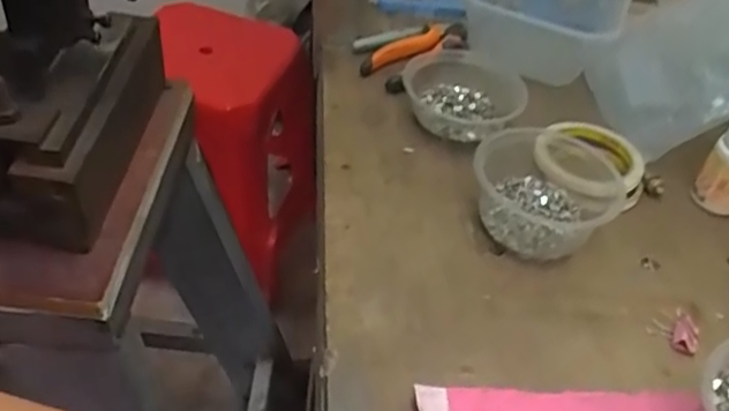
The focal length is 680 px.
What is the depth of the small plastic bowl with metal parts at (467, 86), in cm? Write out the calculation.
Edge pixels: (407, 95), (528, 95)
True size ≈ 11.6 cm
Apparent size = 528 - 407 = 121 px
Depth = focal length × true size / apparent size = 680 × 11.6 / 121 = 65.2 cm
